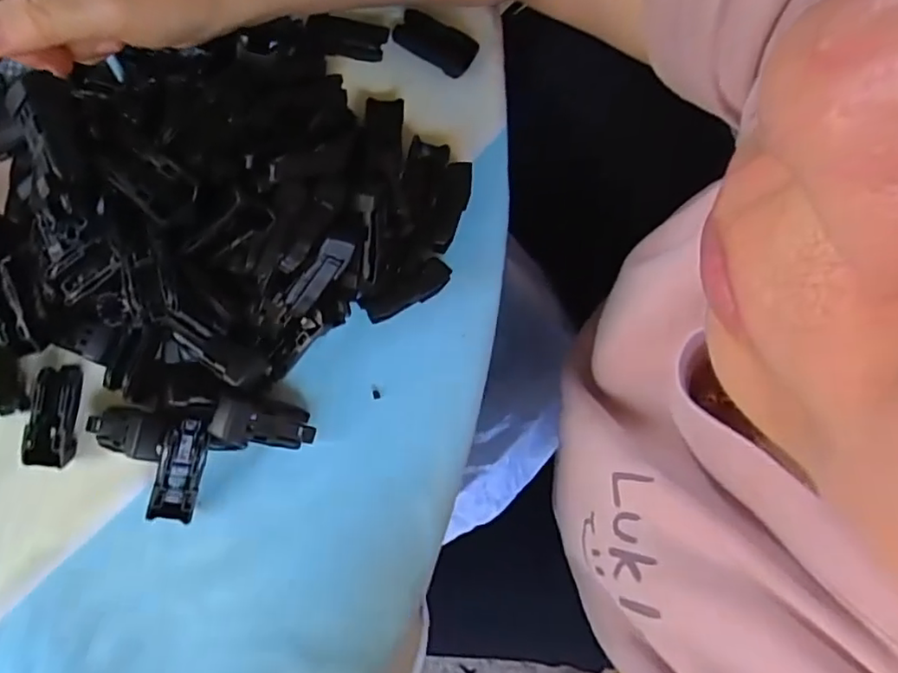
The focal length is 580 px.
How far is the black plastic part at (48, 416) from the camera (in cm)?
28.3
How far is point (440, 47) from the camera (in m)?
0.322
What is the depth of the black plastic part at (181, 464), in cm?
27.0
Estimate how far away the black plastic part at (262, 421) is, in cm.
27.0
